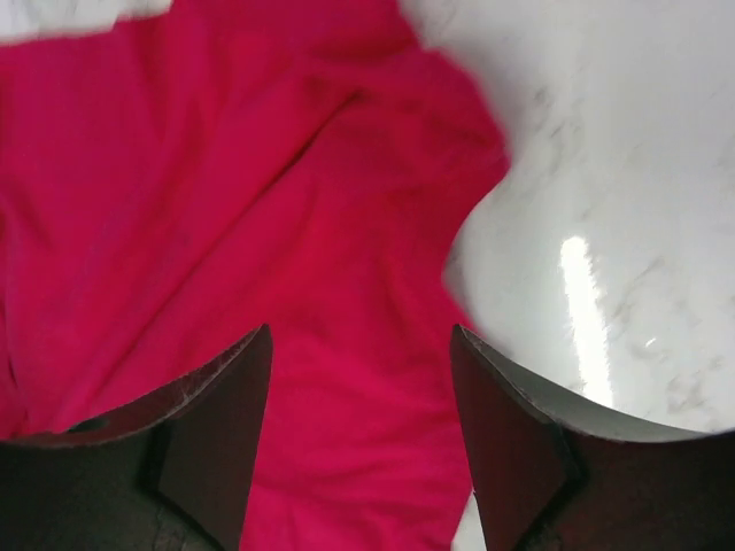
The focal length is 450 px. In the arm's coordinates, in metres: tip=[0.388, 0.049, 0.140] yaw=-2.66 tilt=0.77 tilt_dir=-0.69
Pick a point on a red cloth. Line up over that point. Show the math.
Red cloth: at (223, 167)
Spot straight below the gripper: (434, 280)
Offset right in the image ≈ -0.141 m
Offset up in the image ≈ 0.068 m
Image right, in the arm's axes = (cos(yaw), sin(yaw)) = (cos(-2.66), sin(-2.66)) = (-0.886, -0.463)
Image up, in the arm's axes = (-sin(yaw), cos(yaw)) = (0.463, -0.886)
Move = offset right × image right + offset up × image up = -0.141 × (-0.886, -0.463) + 0.068 × (0.463, -0.886) = (0.156, 0.005) m
Goal = tip + move = (0.388, 0.049) + (0.156, 0.005) = (0.544, 0.054) m
Length of the move = √(0.156² + 0.005²) = 0.156 m
Lined up before moving (within 0.02 m)? 0.156 ≥ 0.02, so no
